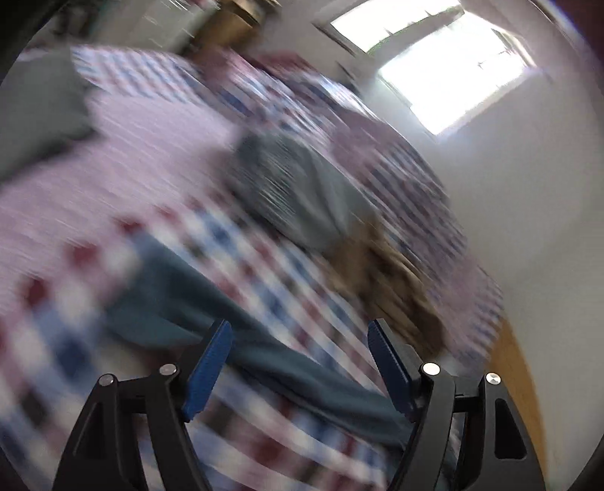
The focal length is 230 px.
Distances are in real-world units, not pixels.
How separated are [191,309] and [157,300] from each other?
27 millimetres

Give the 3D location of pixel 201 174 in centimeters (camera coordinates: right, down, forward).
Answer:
(-12.9, -11.7, 27.6)

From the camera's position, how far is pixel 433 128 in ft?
3.238

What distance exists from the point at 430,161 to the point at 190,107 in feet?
3.866

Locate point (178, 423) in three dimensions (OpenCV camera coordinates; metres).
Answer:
(-0.033, 0.045, 0.047)

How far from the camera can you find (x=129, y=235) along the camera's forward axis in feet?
0.465

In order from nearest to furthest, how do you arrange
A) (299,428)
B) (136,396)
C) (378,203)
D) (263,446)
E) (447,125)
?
(136,396), (263,446), (299,428), (378,203), (447,125)

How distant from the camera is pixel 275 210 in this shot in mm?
306

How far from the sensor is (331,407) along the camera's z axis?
0.194 meters

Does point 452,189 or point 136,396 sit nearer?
point 136,396

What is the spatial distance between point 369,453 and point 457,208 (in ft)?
4.402

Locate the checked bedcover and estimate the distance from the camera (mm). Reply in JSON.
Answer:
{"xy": [283, 272], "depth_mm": 300}

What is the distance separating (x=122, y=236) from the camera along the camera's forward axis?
0.136 m

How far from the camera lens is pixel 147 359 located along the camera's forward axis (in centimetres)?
11.4

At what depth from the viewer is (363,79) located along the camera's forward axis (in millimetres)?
817

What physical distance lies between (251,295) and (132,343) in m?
0.133

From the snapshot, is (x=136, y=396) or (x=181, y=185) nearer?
(x=136, y=396)

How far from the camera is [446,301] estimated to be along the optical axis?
2.580 ft
